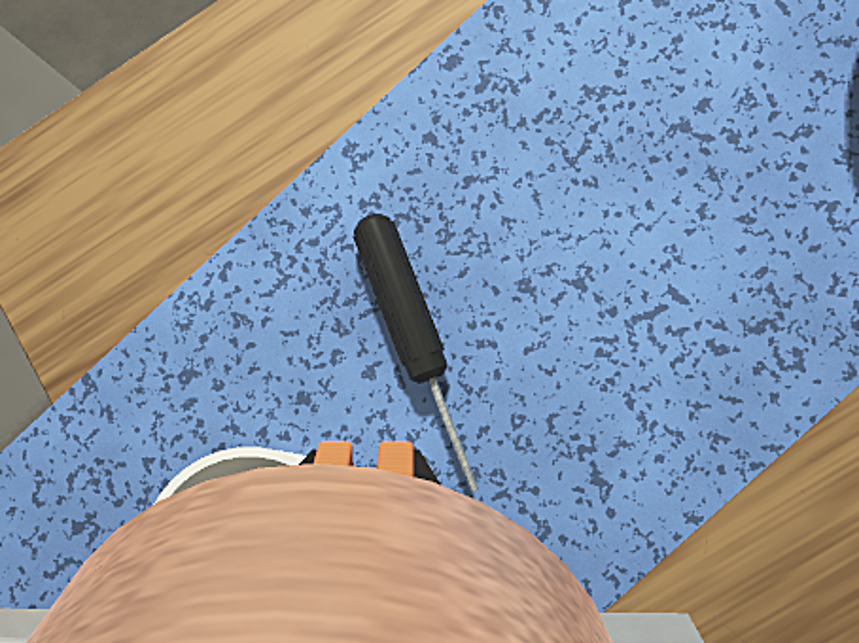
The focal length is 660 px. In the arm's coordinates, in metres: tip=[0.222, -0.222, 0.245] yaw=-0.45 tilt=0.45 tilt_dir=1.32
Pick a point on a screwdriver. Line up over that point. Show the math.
Screwdriver: pixel (405, 314)
Going straight down, the gripper lands at: (424, 432)
Offset right in the picture ≈ -0.006 m
Offset up in the picture ≈ 0.052 m
Picture right, in the arm's axes = (cos(yaw), sin(yaw)) = (cos(-0.45), sin(-0.45)) = (0.900, -0.435)
Picture up, in the arm's axes = (-sin(yaw), cos(yaw)) = (0.435, 0.900)
Move = offset right * picture right + offset up * picture up = -0.006 * (0.900, -0.435) + 0.052 * (0.435, 0.900) = (0.017, 0.049) m
Target = tip + move = (0.222, -0.222) + (0.017, 0.049) = (0.239, -0.173) m
Distance to move = sqrt(0.017^2 + 0.049^2) = 0.052 m
Already lined up (within 0.02 m)? 0.052 >= 0.02, so no
